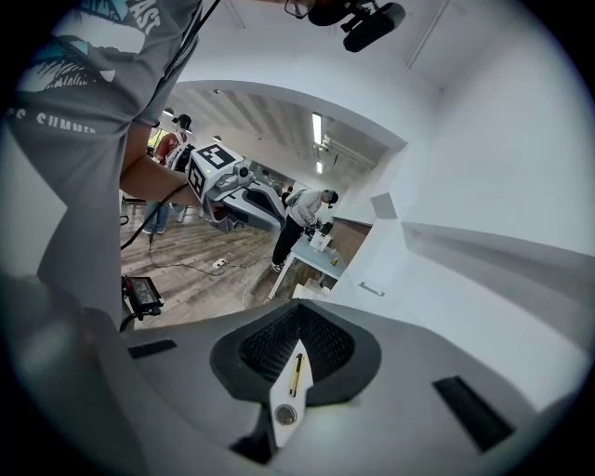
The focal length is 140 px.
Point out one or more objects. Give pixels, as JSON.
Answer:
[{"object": "knife", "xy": [296, 375]}]

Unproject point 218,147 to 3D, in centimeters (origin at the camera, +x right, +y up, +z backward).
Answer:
(-15.2, 16.6, -21.6)

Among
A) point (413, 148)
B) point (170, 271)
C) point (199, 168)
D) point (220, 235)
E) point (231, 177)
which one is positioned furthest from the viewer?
point (220, 235)

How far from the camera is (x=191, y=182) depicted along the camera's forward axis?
0.21 metres

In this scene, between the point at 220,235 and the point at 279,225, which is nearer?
the point at 279,225

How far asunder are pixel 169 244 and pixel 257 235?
6.985 feet

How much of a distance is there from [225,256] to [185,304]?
1084 millimetres

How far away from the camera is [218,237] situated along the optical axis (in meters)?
2.44

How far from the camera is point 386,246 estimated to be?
907 millimetres

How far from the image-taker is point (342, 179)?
4.97m

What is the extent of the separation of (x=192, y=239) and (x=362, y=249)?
2381mm

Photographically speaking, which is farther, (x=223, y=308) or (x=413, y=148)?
(x=223, y=308)

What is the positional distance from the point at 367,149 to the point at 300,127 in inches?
92.88

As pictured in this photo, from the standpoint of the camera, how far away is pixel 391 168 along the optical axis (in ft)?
3.29

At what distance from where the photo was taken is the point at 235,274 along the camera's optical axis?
70.31 inches

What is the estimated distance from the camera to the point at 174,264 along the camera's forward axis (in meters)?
1.30

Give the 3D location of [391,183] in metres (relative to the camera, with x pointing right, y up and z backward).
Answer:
(0.665, 0.378, -0.870)

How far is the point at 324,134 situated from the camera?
2.71 metres
